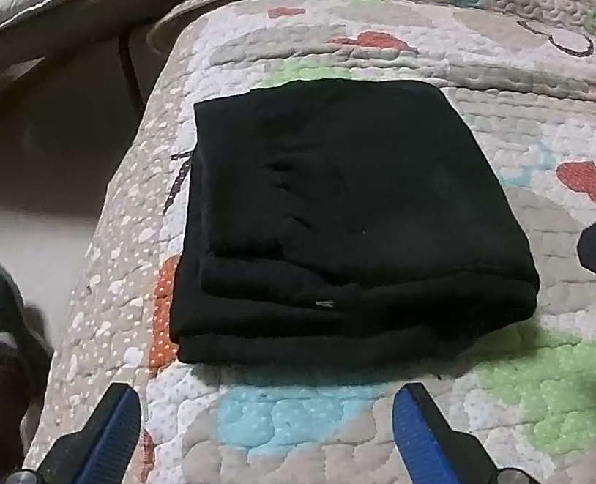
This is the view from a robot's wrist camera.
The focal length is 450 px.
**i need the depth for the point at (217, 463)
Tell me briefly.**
Somewhere near 7.3 inches.

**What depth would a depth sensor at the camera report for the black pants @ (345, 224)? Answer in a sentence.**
Its depth is about 8.3 inches.

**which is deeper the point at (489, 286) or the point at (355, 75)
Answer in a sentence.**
It's the point at (355, 75).

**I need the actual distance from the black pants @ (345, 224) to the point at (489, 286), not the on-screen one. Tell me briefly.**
Straight line: 2.9 inches.

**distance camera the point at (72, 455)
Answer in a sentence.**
The depth is 3.0 inches.

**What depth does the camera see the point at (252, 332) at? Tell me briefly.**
Roughly 7.9 inches from the viewpoint.

